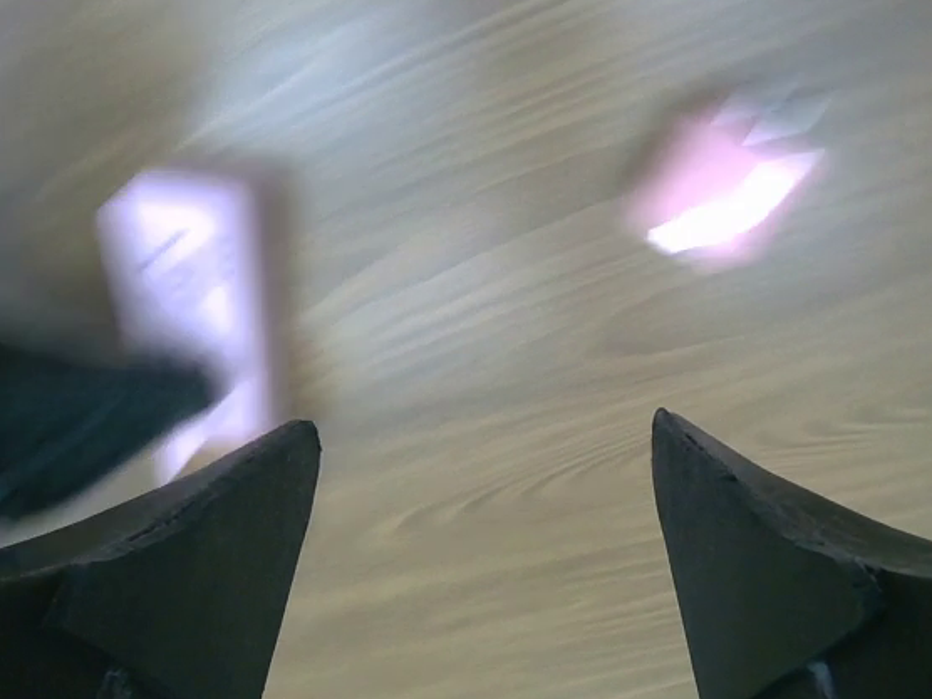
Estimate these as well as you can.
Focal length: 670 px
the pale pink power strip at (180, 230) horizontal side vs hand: Left.
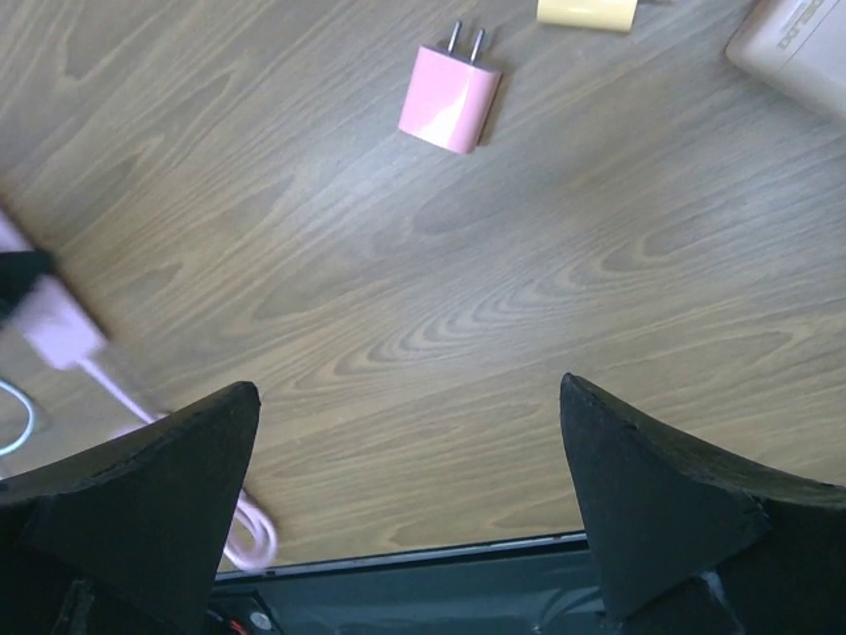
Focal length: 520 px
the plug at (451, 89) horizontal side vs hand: Right.
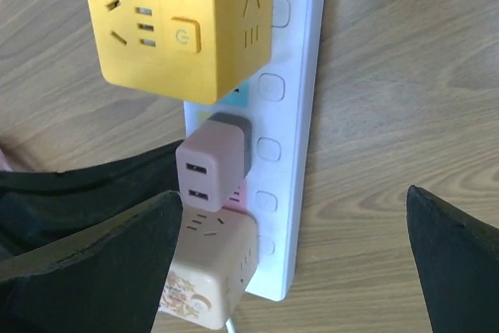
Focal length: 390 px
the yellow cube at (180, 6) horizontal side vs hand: Left.
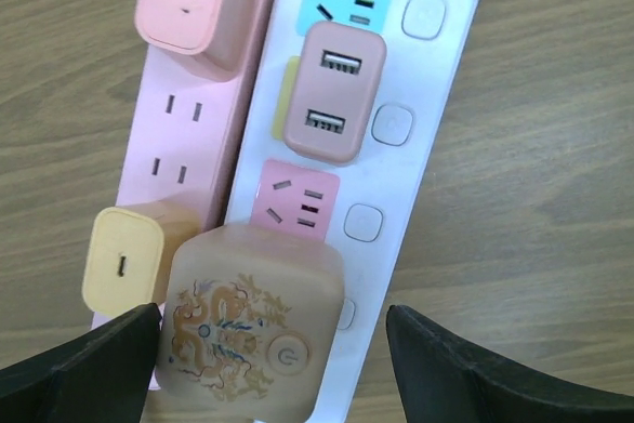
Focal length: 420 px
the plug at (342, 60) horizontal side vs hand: Right.
